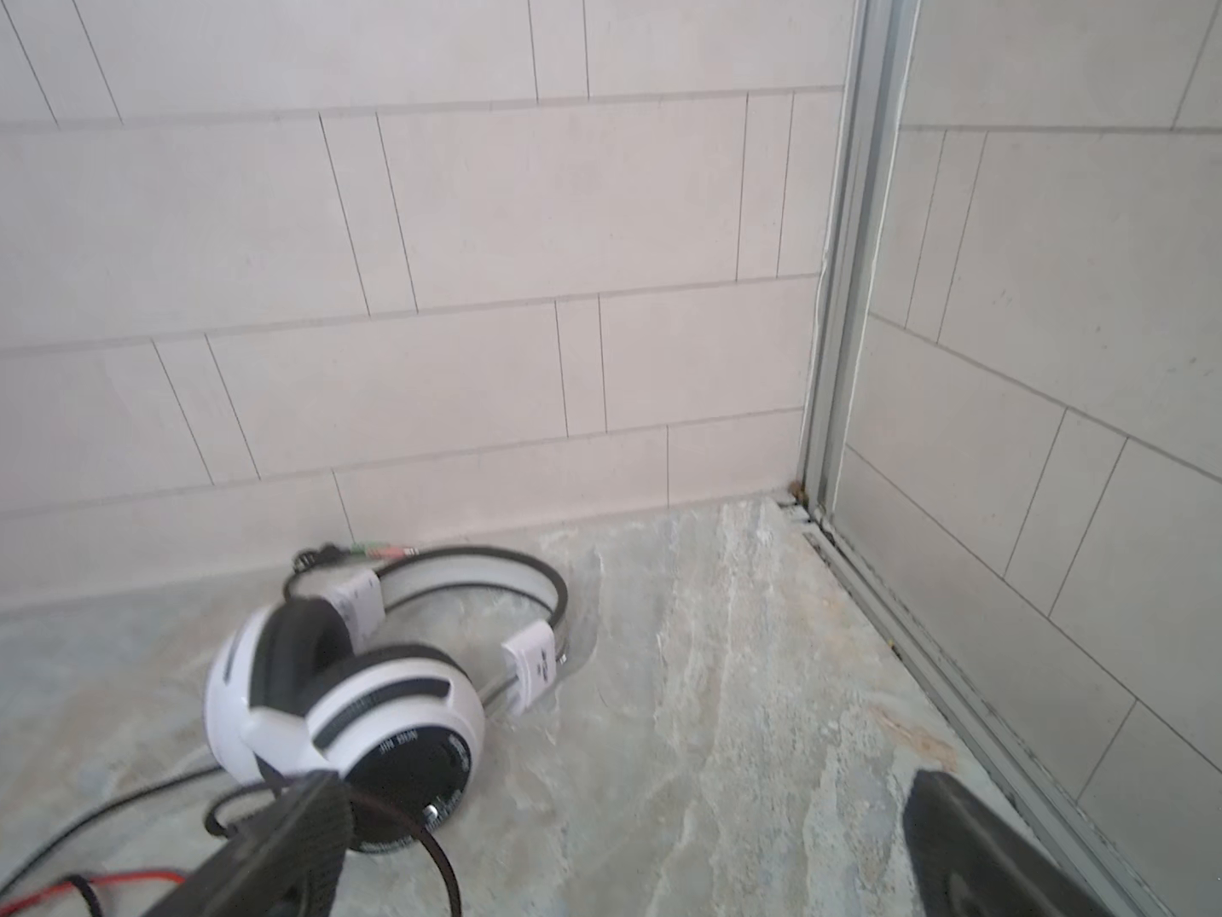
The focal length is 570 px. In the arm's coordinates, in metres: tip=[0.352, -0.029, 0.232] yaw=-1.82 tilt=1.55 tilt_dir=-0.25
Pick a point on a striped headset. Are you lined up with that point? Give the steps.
Striped headset: at (346, 705)
Going straight down, the gripper lands: below the picture
Offset right in the picture ≈ -0.135 m
Offset up in the picture ≈ 0.137 m
Picture right, in the arm's axes = (cos(yaw), sin(yaw)) = (cos(-1.82), sin(-1.82)) = (-0.247, -0.969)
Picture up, in the arm's axes = (-sin(yaw), cos(yaw)) = (0.969, -0.247)
Move = offset right × picture right + offset up × picture up = -0.135 × (-0.247, -0.969) + 0.137 × (0.969, -0.247) = (0.166, 0.097) m
New position = tip + move = (0.352, -0.029) + (0.166, 0.097) = (0.518, 0.068) m
Length of the move = √(0.166² + 0.097²) = 0.192 m
Lined up (within 0.02 m)? 0.192 ≥ 0.02, so no
